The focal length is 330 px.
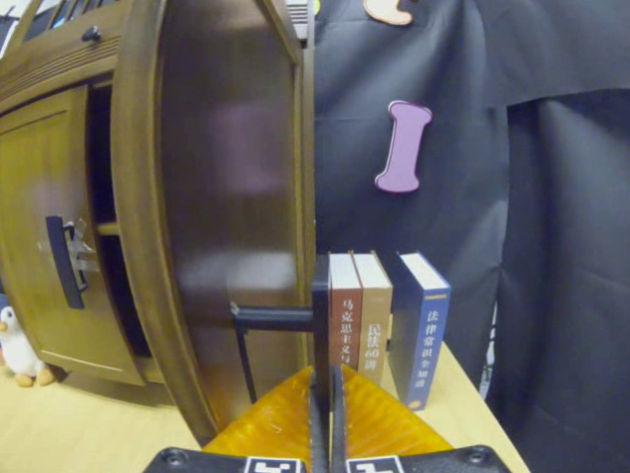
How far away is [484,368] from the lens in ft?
3.347

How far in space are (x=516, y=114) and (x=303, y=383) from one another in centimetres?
100.0

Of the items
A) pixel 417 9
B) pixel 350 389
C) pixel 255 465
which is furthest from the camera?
pixel 417 9

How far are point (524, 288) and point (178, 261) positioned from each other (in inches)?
37.44

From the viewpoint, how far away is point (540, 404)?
553mm

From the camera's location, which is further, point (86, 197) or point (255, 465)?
point (86, 197)

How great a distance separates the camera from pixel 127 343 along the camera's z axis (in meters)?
0.398

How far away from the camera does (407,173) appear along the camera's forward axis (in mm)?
900

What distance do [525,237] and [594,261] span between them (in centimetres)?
31.7

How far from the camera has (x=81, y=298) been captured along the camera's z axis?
339mm

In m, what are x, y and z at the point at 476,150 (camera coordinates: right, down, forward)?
(0.518, -0.319, 0.898)

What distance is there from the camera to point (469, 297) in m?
0.983

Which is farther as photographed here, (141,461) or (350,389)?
(141,461)

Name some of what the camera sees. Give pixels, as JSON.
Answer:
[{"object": "toy penguin", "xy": [9, 339]}, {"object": "desk", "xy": [84, 437]}]

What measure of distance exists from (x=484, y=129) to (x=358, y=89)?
0.439 m

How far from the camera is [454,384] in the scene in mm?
515

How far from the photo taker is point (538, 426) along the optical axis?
1.713ft

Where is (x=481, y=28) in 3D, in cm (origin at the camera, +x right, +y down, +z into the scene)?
(56.9, -83.0, 76.6)
